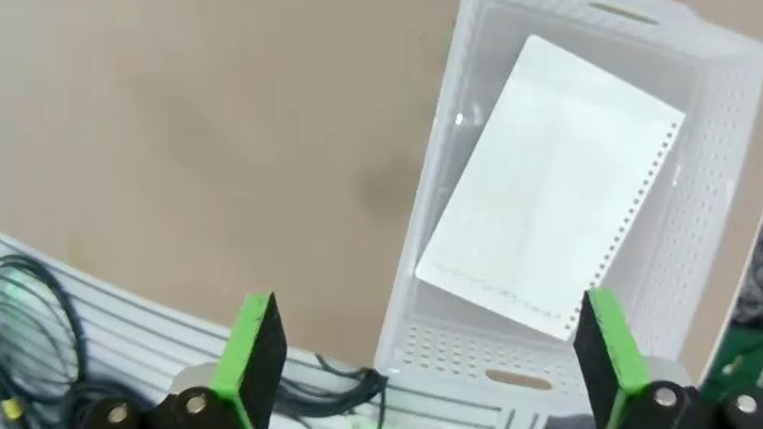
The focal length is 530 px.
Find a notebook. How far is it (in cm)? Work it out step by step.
Pixel: (570, 154)
Endpoints: (493, 310), (609, 73)
Span in the image = √((609 − 493)² + (310 − 73)²) = 264 px
True span ≈ 20.9 cm
Distance = focal length × true span ÷ span in the image = 530 × 20.9 ÷ 264 = 42.0 cm
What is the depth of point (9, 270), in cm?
57.6
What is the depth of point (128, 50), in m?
0.395
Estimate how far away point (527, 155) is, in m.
0.397
